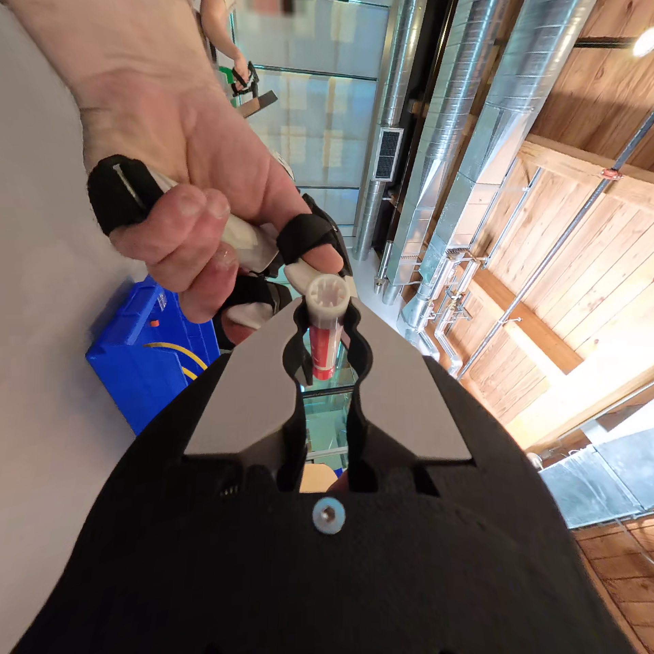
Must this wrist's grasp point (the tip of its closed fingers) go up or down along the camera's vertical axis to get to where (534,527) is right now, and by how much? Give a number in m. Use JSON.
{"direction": "down", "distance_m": 0.053}

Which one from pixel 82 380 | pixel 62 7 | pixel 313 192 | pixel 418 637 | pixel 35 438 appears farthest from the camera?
pixel 313 192

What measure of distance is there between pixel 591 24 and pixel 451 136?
3.530 ft

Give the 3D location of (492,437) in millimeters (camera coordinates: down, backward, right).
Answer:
(27, -68, 41)

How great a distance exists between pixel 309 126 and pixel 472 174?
298.8cm

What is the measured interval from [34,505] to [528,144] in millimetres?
3271

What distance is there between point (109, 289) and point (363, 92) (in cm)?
516.8

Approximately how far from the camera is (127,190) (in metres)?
0.12

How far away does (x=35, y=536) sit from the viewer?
9.50 inches

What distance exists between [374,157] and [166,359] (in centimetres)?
458.9

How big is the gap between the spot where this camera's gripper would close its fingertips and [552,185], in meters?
3.26

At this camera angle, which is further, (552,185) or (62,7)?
(552,185)

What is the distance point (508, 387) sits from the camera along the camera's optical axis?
305.1cm

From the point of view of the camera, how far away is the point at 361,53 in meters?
3.80

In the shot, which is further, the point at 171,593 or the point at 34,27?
the point at 34,27

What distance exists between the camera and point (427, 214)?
3379mm

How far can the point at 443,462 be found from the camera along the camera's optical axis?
6.3 cm

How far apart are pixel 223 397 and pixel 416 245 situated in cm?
398.0

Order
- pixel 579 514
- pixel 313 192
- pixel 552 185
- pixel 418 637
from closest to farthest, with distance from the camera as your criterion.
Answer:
pixel 418 637 < pixel 579 514 < pixel 552 185 < pixel 313 192

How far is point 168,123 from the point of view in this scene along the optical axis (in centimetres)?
13.3

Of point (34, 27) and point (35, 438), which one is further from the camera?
point (35, 438)

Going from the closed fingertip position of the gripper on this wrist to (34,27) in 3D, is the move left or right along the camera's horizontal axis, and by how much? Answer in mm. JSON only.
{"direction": "left", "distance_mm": 117}

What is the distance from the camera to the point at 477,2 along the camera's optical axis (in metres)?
2.17

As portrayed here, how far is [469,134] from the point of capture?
3.02m

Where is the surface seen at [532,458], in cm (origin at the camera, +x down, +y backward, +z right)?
(101.5, -211.6, 158.5)

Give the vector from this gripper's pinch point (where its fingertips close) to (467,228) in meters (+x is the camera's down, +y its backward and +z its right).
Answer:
(-0.990, -2.642, 1.431)

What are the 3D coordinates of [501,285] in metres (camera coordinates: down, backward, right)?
(-0.445, -2.973, 1.895)
